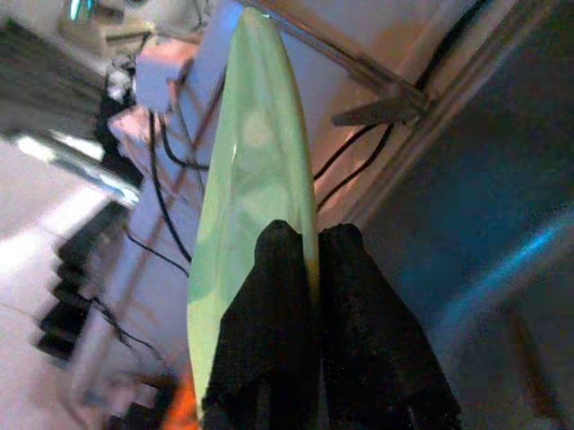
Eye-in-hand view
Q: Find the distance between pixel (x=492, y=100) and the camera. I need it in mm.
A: 299 mm
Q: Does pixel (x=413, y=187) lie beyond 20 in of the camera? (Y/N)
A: N
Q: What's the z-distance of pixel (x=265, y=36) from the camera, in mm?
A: 114 mm
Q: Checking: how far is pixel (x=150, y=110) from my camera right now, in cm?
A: 39.8 cm
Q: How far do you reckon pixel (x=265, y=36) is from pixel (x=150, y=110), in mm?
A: 324 mm
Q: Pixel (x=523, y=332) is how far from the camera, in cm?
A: 33.6 cm
